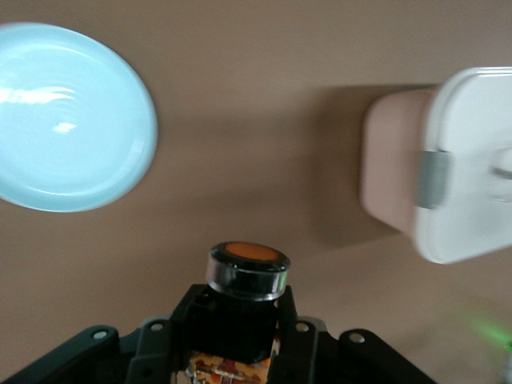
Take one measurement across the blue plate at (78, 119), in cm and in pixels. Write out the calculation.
Physical size ≈ 18.3 cm
Edges: (78, 34), (78, 210)
Size in pixels = 210 - 34 = 176 px
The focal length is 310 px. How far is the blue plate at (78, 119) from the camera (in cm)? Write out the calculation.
Distance = focal length × physical size / size in pixels = 310 × 18.3 / 176 = 32.2 cm
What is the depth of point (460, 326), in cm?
71.7
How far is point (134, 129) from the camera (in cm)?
34.6
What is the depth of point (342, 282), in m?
0.540
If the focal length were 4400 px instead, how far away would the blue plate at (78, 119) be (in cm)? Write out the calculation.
Distance = focal length × physical size / size in pixels = 4400 × 18.3 / 176 = 457.5 cm
